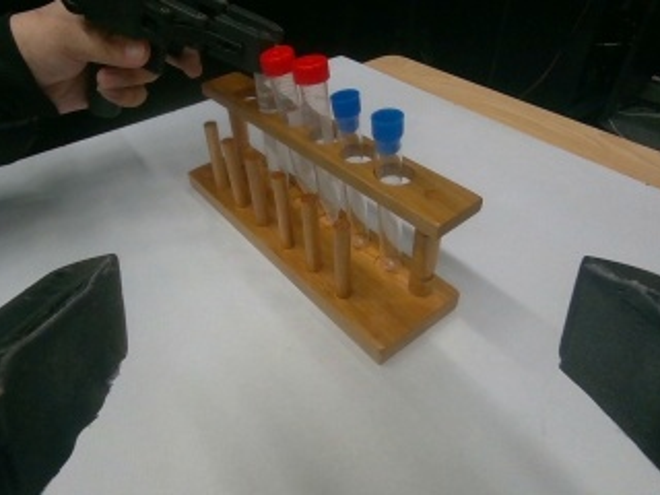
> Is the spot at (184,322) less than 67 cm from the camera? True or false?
true
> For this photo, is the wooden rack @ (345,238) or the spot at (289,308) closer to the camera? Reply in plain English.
Of the wooden rack @ (345,238) and the spot at (289,308), the camera is closer to the wooden rack @ (345,238).
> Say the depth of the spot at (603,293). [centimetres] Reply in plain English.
The distance between the lens and the spot at (603,293) is 7.9 cm.
